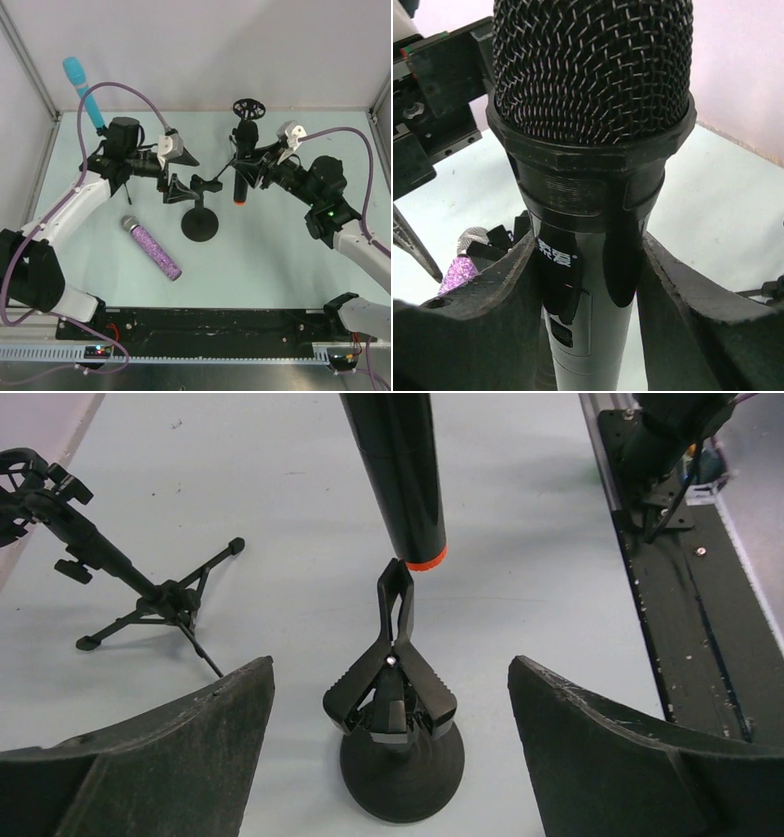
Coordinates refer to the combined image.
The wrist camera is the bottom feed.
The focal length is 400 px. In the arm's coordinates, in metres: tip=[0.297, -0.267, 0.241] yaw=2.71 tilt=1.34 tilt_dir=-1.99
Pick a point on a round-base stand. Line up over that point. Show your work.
Round-base stand: pixel (399, 703)
Where the gripper would land: (392, 675)
Gap right in the image ≈ 0.003 m
Gap up in the image ≈ -0.011 m
Image right, in the arm's axes = (cos(yaw), sin(yaw)) = (cos(2.71), sin(2.71)) = (-0.908, 0.418)
Image up, in the arm's axes = (-sin(yaw), cos(yaw)) = (-0.418, -0.908)
Move = gap right × image right + gap up × image up = 0.003 × (-0.908, 0.418) + (-0.011) × (-0.418, -0.908) = (0.002, 0.011) m
New position = tip + move = (0.297, -0.267) + (0.002, 0.011) = (0.299, -0.256) m
Distance to move = √(0.002² + 0.011²) = 0.011 m
Lined up before moving (within 0.02 m)? 0.011 < 0.02, so yes
